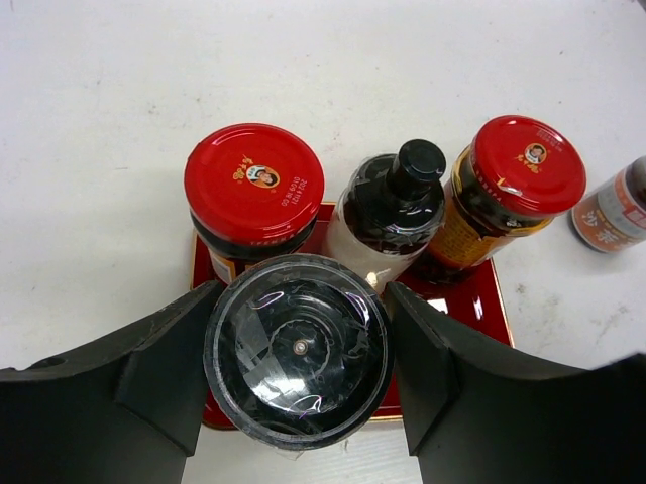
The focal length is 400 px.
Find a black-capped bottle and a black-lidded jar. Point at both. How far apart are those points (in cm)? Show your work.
Black-capped bottle: pixel (404, 197), depth ≈ 20.7 cm
Black-lidded jar: pixel (298, 348), depth ≈ 11.9 cm
Difference across the image ≈ 7.7 cm
Depth difference = 20.7 − 11.9 = 8.8 cm
Total distance = √(difference across the image² + depth difference²) = √(7.7² + 8.8²) = 11.7 cm
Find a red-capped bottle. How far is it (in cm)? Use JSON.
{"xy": [254, 182], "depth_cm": 18.4}
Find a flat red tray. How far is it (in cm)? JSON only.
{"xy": [474, 304], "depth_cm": 32.2}
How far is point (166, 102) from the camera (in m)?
0.365
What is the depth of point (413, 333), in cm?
10.7
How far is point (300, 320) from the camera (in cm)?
12.2
